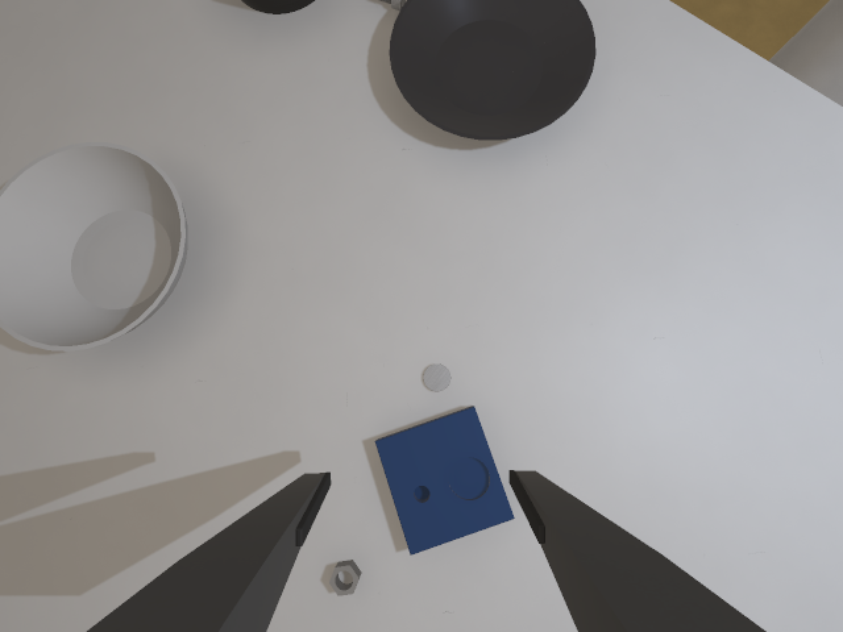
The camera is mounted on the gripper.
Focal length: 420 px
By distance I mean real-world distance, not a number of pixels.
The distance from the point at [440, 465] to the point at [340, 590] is 0.095 meters.
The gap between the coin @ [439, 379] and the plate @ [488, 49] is 0.151 meters.
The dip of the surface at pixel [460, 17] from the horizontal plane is 29°.
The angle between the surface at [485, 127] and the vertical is 55°.
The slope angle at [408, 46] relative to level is 36°.
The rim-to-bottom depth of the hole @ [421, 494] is 0.007 meters.
